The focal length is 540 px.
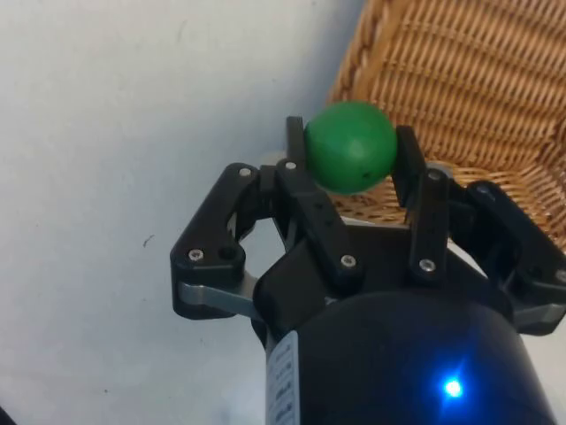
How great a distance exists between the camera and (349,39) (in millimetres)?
330

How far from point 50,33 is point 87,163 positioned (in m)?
0.092

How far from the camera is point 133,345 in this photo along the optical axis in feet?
1.678

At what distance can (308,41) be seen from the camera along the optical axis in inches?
13.05

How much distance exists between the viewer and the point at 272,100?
355mm

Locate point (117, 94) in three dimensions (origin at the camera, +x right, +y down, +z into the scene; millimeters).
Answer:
(-110, -83, 354)

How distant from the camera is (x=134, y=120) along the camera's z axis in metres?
0.366

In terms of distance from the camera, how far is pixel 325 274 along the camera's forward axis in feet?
0.460

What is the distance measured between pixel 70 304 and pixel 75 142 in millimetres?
168

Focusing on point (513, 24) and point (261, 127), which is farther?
point (261, 127)

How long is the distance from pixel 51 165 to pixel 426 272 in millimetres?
328

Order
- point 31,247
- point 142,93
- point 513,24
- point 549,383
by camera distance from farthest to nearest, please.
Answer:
point 549,383 > point 31,247 > point 142,93 > point 513,24

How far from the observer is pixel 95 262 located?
44.6 centimetres

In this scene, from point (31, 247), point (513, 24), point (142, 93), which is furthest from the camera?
point (31, 247)

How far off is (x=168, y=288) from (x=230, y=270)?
33.2cm

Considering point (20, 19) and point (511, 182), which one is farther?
point (511, 182)

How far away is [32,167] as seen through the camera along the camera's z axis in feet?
1.277

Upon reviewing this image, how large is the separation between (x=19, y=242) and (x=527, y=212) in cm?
37.9

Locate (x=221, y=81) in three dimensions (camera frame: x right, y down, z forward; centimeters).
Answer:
(-4.1, -9.0, 34.8)

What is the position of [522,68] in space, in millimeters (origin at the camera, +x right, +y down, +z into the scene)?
(143, -92, 327)

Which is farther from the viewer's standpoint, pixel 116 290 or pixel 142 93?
pixel 116 290

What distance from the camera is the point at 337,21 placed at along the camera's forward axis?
324mm

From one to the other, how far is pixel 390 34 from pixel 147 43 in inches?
5.79
